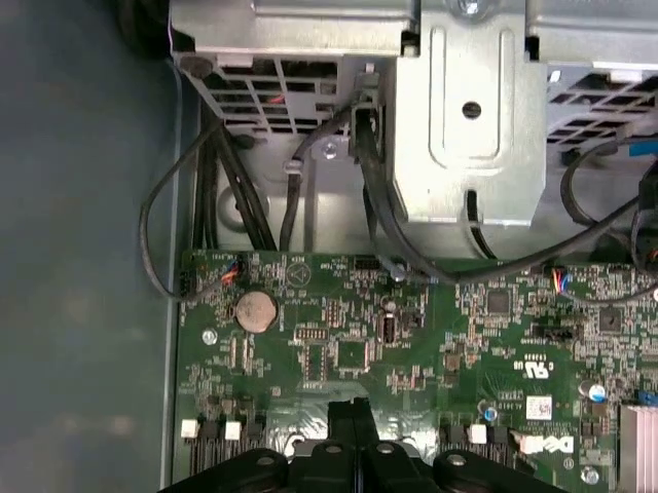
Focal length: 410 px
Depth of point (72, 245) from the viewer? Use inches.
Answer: Around 4.8 in.
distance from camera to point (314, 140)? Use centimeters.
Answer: Around 20.8 cm.
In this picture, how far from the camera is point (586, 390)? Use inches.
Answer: Around 8.0 in.
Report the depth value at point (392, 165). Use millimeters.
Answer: Around 130 mm.
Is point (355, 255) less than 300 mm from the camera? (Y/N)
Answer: Y.
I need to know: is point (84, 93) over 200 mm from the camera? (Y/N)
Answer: N.
